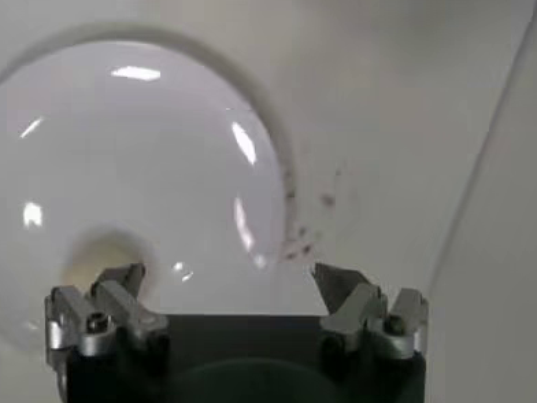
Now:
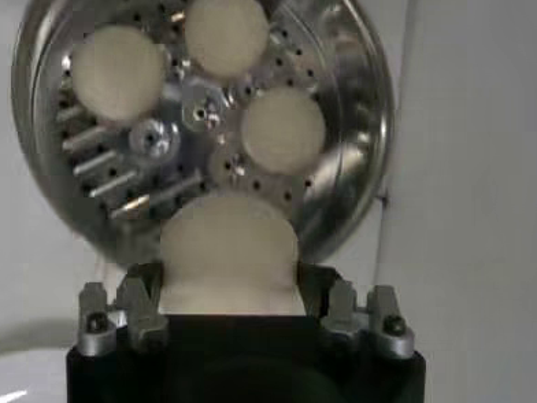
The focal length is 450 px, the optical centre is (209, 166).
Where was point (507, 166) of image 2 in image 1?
out of view
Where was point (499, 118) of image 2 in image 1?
out of view
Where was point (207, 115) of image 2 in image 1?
out of view
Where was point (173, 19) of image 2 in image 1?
out of view
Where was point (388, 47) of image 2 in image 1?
out of view
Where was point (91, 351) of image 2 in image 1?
on the gripper
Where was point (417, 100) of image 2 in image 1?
out of view
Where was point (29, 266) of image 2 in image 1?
out of view
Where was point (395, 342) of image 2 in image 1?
on the gripper
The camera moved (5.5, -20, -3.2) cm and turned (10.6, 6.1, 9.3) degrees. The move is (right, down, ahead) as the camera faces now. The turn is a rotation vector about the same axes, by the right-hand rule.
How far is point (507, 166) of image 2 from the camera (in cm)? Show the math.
Same point in image 1: out of view, so can't triangulate
Depth ≈ 44.0 cm
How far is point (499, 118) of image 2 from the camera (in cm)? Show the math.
Same point in image 1: out of view, so can't triangulate
Depth ≈ 46.5 cm
